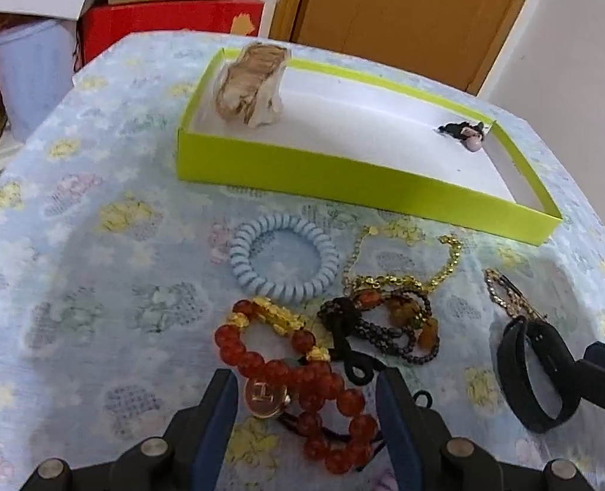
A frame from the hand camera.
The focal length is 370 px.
**Give a pixel on the lime green tray, and its distance along the optical axis in m.**
(370, 178), 0.207 m

**How far would I have to move to get from the spot at pixel (21, 440) to the spot at pixel (595, 367) in a straight line? Reply in plain English.**
It's about 0.265 m.

**Which object, the spot at pixel (539, 201) or the spot at pixel (511, 209), has more distance to the camera? Reply in plain English.**
The spot at pixel (539, 201) is farther.

